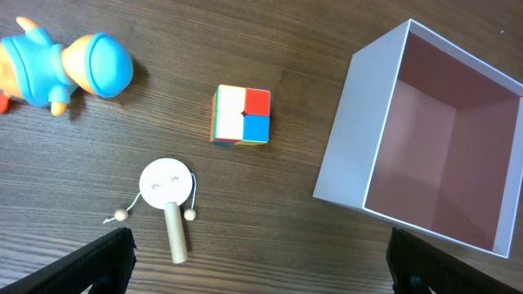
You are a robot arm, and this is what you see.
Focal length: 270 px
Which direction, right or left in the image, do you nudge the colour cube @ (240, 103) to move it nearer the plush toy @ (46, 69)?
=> Left.
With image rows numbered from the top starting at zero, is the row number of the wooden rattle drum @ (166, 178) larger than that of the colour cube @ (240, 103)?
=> Yes.
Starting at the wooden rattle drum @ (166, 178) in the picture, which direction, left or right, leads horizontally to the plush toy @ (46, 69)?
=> Left.
